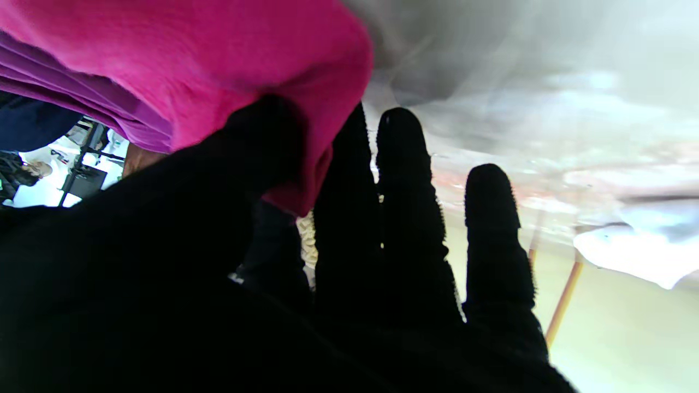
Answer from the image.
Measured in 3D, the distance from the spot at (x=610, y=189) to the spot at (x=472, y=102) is 67mm.
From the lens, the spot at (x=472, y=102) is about 82mm away.
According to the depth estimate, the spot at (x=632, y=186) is 97mm from the camera.
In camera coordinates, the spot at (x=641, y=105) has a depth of 61mm.
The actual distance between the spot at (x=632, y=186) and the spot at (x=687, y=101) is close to 52mm.
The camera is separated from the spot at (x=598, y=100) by 64mm.
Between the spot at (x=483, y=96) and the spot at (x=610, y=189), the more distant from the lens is the spot at (x=610, y=189).
